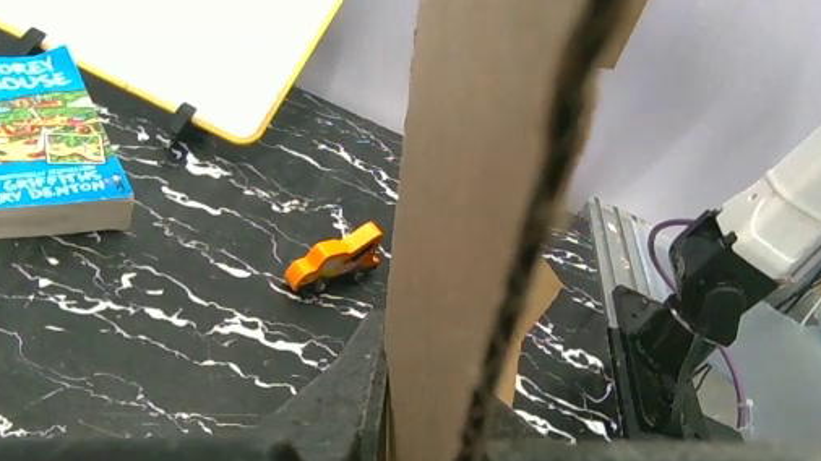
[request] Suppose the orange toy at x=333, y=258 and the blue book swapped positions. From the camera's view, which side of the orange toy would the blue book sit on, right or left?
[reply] right
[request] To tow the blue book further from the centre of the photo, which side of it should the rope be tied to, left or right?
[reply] left
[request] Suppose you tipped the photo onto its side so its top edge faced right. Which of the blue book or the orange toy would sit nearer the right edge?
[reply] the blue book
